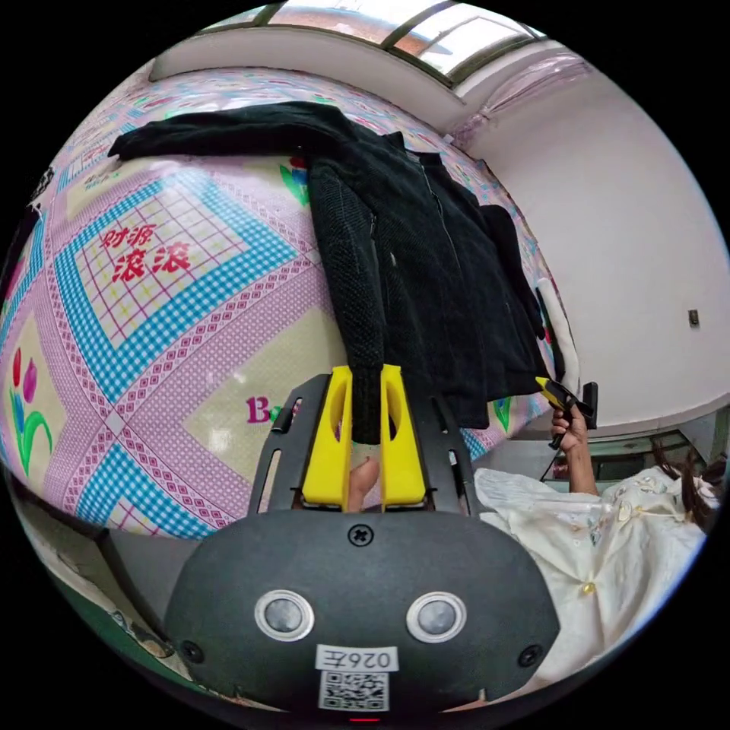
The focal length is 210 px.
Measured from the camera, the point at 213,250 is 14.7 cm away.
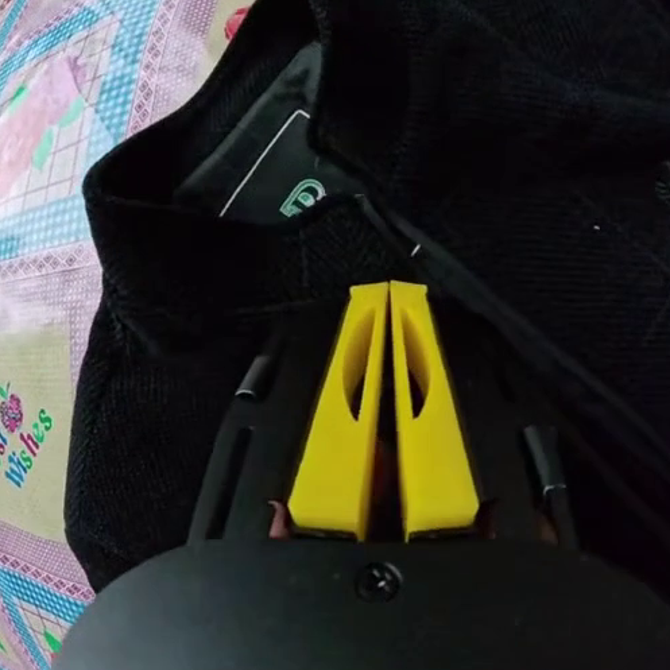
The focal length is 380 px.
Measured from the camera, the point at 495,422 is 7.6 cm away.
